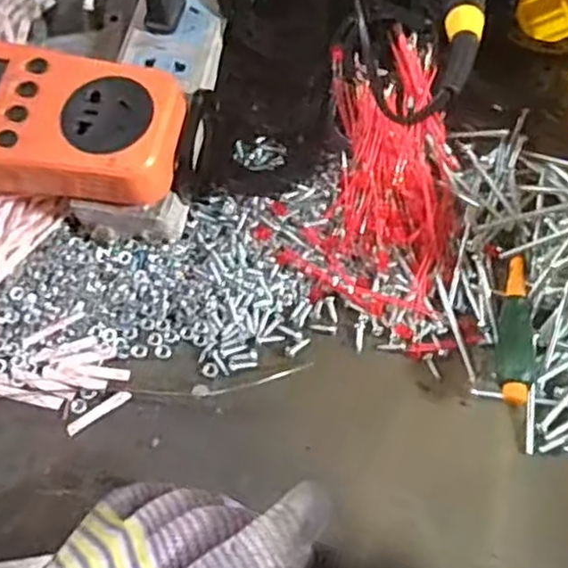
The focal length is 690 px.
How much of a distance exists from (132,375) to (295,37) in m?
0.20

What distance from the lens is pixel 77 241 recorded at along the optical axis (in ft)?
1.20

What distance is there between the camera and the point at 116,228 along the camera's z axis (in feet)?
1.18

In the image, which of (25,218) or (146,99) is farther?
(25,218)

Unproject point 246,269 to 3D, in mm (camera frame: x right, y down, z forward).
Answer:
(-17, -8, 352)

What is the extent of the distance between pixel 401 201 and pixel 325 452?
0.420 feet

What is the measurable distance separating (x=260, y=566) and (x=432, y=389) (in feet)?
0.45

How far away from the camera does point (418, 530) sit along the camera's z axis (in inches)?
12.36

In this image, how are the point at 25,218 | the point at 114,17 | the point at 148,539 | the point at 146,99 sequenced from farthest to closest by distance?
the point at 114,17 > the point at 25,218 > the point at 146,99 > the point at 148,539

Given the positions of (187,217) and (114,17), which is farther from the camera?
(114,17)

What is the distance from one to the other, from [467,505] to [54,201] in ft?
0.84

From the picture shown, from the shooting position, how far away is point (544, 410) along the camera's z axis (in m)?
0.33

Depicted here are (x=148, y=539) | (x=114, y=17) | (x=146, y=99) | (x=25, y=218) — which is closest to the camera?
(x=148, y=539)

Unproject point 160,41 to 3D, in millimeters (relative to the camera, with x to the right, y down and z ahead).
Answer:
(-66, -134, 378)

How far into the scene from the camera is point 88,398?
0.34m

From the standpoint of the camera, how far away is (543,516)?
311 mm

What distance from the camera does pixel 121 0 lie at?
0.42 meters

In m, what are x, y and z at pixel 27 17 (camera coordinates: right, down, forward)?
(-0.152, -0.161, 0.419)

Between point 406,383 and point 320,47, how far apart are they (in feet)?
0.61

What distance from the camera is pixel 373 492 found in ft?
1.05

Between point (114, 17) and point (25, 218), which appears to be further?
point (114, 17)

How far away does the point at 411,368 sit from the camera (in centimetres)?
34.3

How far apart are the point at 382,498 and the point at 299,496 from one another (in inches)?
3.35
